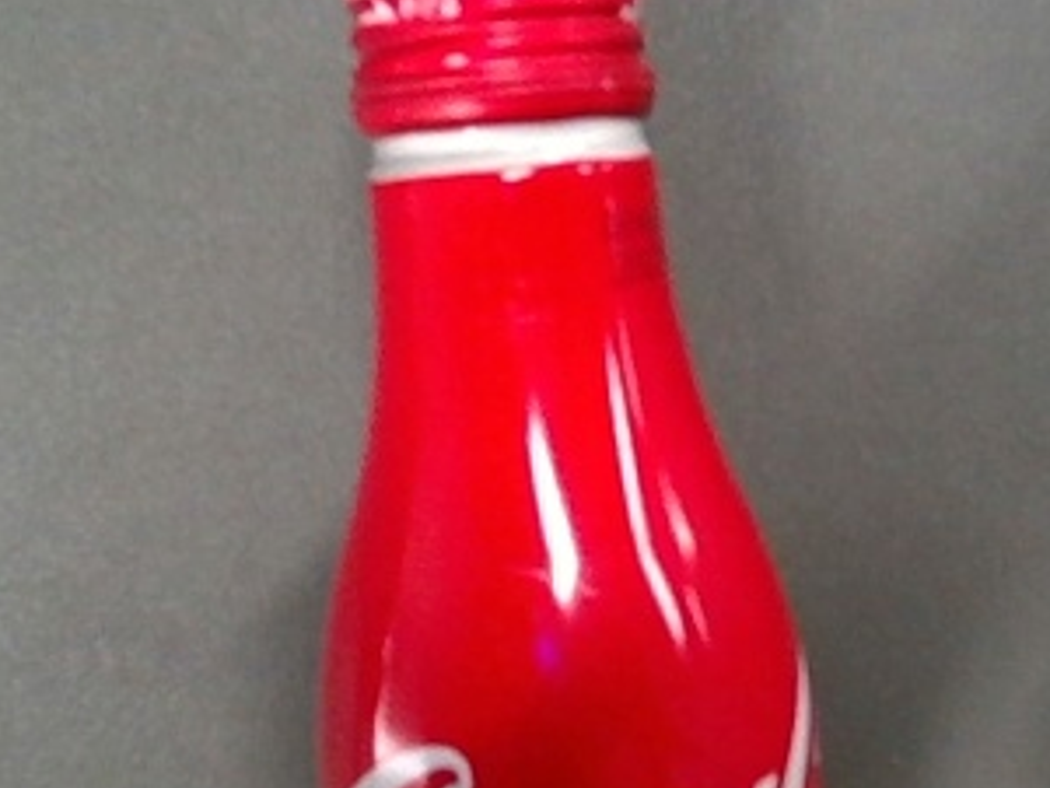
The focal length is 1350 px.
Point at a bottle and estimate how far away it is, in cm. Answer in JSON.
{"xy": [568, 698], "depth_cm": 11.7}
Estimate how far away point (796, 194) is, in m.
0.154
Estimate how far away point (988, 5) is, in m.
0.152
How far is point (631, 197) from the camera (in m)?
0.123
